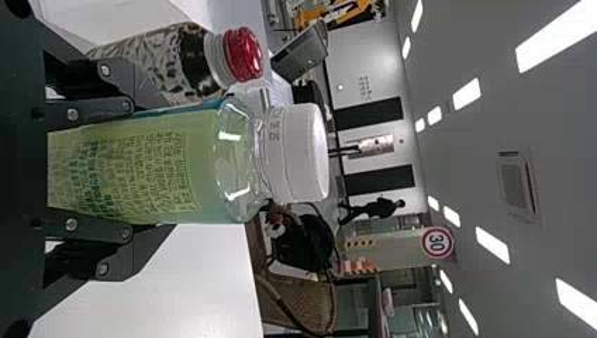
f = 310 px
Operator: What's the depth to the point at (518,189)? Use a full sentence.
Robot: The point at (518,189) appears at a camera distance of 339.2 centimeters.
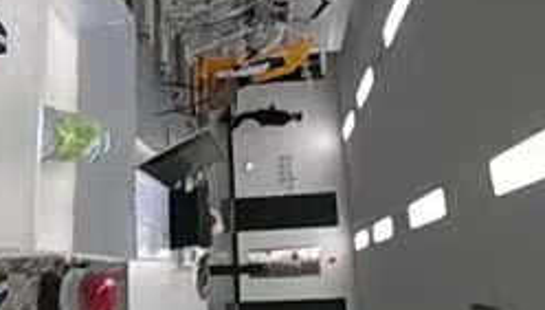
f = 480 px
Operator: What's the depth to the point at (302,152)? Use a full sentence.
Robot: The point at (302,152) appears at a camera distance of 709.5 centimeters.
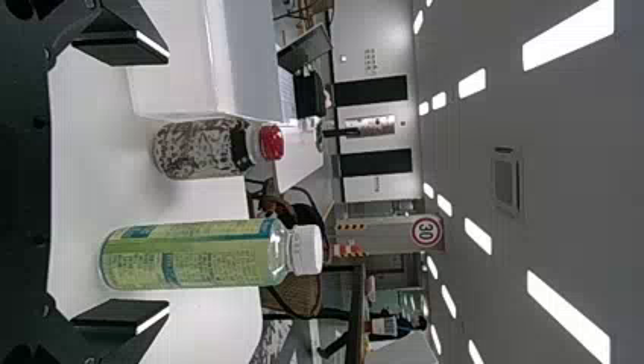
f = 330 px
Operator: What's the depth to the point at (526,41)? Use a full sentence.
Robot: The point at (526,41) appears at a camera distance of 320.6 centimeters.
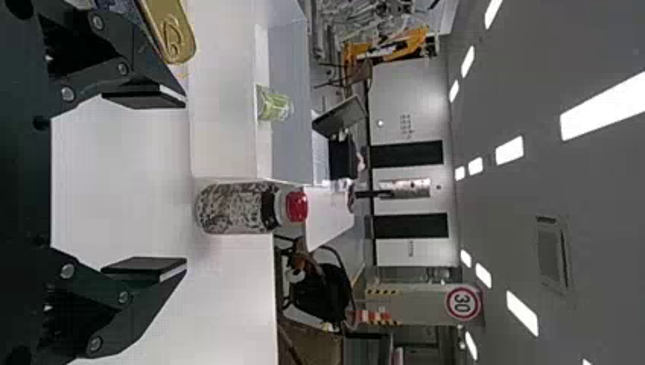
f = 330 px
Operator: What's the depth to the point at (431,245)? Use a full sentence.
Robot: The point at (431,245) appears at a camera distance of 652.7 centimeters.
